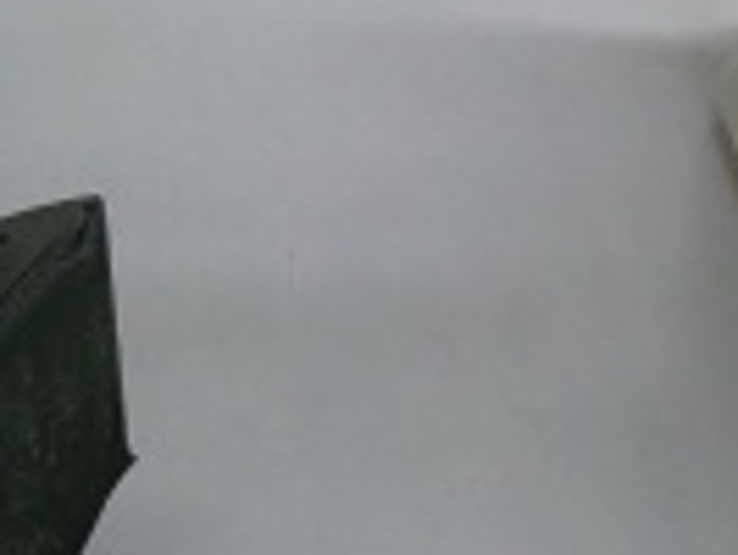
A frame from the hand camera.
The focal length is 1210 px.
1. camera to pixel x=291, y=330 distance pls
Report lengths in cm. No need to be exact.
16 cm, roughly.
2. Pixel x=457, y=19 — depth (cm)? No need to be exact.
About 19 cm from the camera.
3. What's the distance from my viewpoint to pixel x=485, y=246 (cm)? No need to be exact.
It's roughly 17 cm from the lens.
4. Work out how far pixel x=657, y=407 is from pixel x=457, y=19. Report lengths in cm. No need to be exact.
I'd say 7 cm.
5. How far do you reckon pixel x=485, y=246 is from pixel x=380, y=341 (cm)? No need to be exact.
The distance is about 2 cm.
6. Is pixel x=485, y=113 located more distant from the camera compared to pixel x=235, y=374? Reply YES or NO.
YES
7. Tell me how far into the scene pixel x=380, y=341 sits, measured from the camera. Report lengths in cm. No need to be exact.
Depth: 16 cm.
